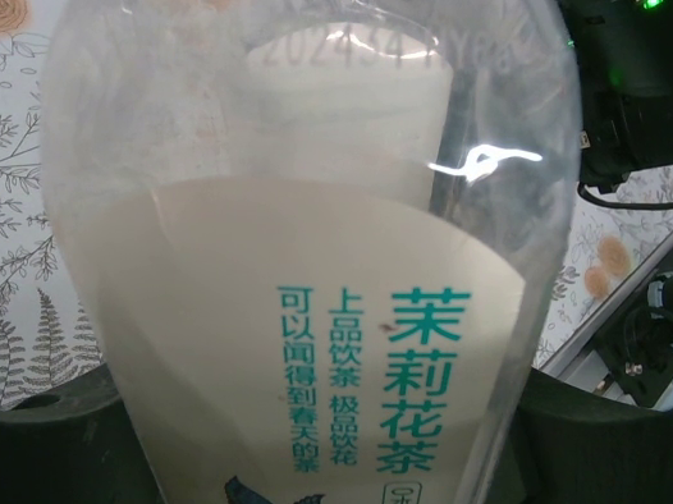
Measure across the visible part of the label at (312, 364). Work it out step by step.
Physical size ≈ 5.5 cm
Edges: (110, 364), (500, 364)
Apparent size = 500 - 110 = 390 px
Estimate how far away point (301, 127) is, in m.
0.058
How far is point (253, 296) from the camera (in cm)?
6.1
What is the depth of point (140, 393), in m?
0.073
